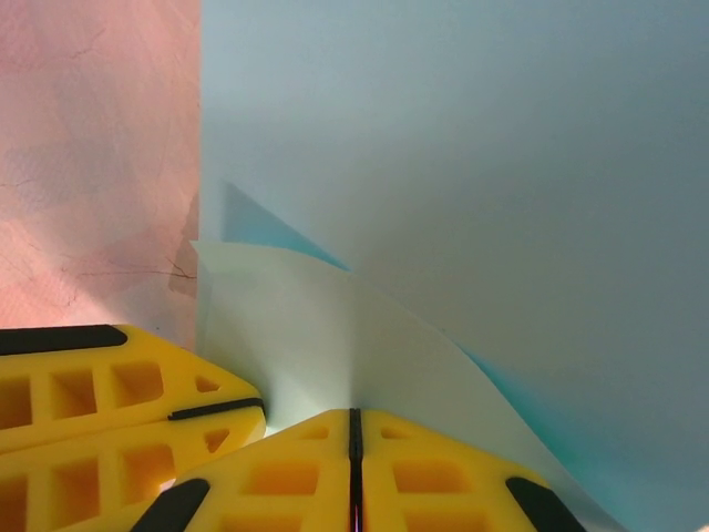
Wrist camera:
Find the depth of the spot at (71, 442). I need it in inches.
around 3.2 inches
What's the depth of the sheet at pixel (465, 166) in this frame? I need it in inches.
around 2.2 inches
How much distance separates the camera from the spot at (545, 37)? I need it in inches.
around 1.8 inches
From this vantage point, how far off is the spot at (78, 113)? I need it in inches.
around 4.1 inches
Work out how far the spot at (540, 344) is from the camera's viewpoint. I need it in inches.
around 2.4 inches
